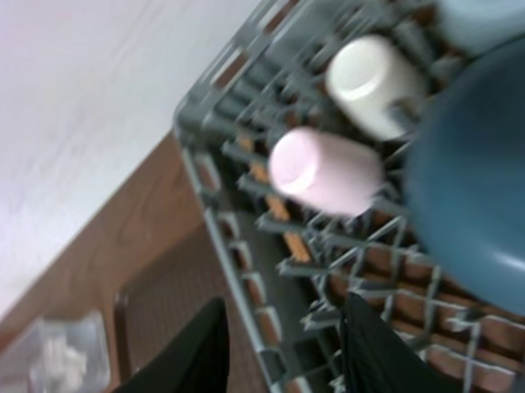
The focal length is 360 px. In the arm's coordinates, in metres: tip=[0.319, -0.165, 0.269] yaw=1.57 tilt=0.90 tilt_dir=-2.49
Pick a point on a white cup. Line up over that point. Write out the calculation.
White cup: at (374, 80)
Spot straight below the gripper: (471, 297)
Offset right in the image: about -0.034 m
Offset up in the image: about 0.170 m
Image right, in the arm's axes = (cos(yaw), sin(yaw)) = (cos(1.57), sin(1.57)) = (0.001, 1.000)
Image up, in the arm's axes = (-sin(yaw), cos(yaw)) = (-1.000, 0.001)
Move = offset right * image right + offset up * image up = -0.034 * (0.001, 1.000) + 0.170 * (-1.000, 0.001) = (-0.170, -0.034) m
Goal = tip + move = (0.319, -0.165) + (-0.170, -0.034) = (0.149, -0.199) m
Length of the move = sqrt((-0.170)^2 + (-0.034)^2) = 0.173 m
Already lined up (within 0.02 m)? 0.173 >= 0.02, so no
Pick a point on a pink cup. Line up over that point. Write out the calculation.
Pink cup: at (326, 170)
Spot straight below the gripper: (471, 297)
Offset right in the image: about -0.074 m
Offset up in the image: about 0.098 m
Image right, in the arm's axes = (cos(yaw), sin(yaw)) = (cos(1.57), sin(1.57)) = (0.001, 1.000)
Image up, in the arm's axes = (-sin(yaw), cos(yaw)) = (-1.000, 0.001)
Move = offset right * image right + offset up * image up = -0.074 * (0.001, 1.000) + 0.098 * (-1.000, 0.001) = (-0.098, -0.074) m
Goal = tip + move = (0.319, -0.165) + (-0.098, -0.074) = (0.221, -0.239) m
Length of the move = sqrt((-0.098)^2 + (-0.074)^2) = 0.123 m
Already lined up (within 0.02 m)? 0.123 >= 0.02, so no
